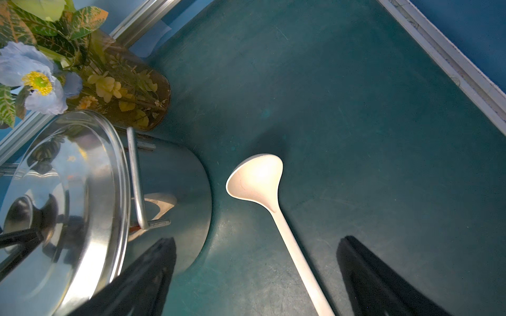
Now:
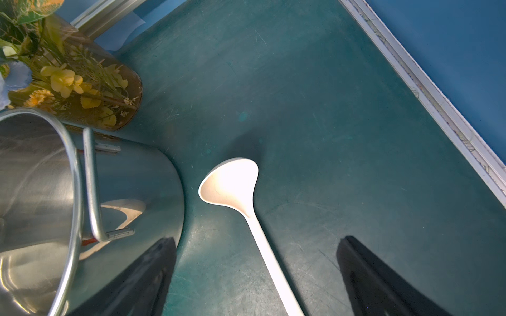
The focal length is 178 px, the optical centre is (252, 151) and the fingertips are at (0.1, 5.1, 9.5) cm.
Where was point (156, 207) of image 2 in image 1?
[186, 201]
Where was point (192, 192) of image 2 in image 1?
[219, 188]
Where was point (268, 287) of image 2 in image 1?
[295, 282]
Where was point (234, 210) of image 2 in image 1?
[260, 205]
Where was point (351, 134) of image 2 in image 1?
[381, 128]
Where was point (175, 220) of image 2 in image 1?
[203, 213]
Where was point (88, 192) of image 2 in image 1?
[133, 184]
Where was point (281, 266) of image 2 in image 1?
[308, 262]
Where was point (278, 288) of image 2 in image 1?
[306, 283]
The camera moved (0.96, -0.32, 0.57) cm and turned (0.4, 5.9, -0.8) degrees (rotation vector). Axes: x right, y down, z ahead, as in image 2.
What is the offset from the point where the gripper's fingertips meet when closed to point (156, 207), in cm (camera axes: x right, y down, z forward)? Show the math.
Same point in image 1: (186, 201)
Lens distortion: small
With the camera's turn undone = (186, 201) rotated by (-0.4, -5.9, 0.8) degrees = (163, 204)
Shift in x = 163 − 156 = 7 px, too small to triangulate
Depth by eye ≈ 25.5 cm
Right of the camera ≈ -13.8 cm
Down from the camera ≈ 7.6 cm
From the fingertips = (right, down, depth) − fingertips = (-13.8, 7.6, 25.5) − (0.1, 5.1, 9.5) = (-13.9, 2.5, 16.0) cm
Would the fingertips close on that exact spot? no
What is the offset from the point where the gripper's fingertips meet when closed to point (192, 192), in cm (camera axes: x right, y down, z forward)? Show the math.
Same point in image 1: (219, 188)
Lens distortion: small
With the camera's turn undone = (219, 188) rotated by (-0.4, -5.9, 0.8) degrees = (199, 190)
Shift in x = 199 − 192 = 7 px, too small to triangulate
Depth by eye ≈ 32.4 cm
Right of the camera ≈ -11.0 cm
Down from the camera ≈ 7.0 cm
From the fingertips = (right, down, depth) − fingertips = (-11.0, 7.0, 32.4) − (0.1, 5.1, 9.5) = (-11.1, 1.9, 22.9) cm
Would the fingertips close on that exact spot? no
